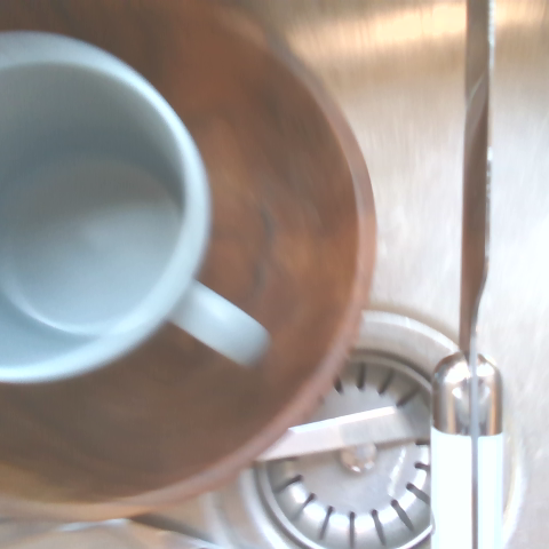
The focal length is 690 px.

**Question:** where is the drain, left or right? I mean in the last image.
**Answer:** right

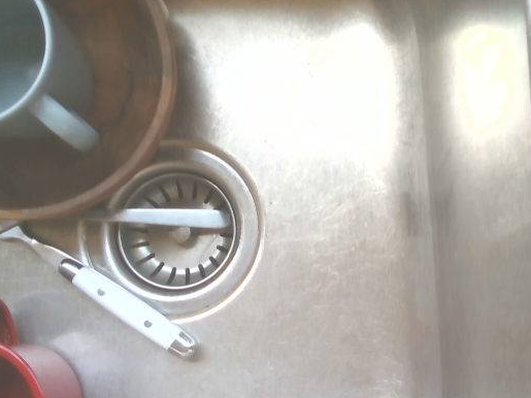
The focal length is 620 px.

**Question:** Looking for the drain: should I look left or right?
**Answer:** left

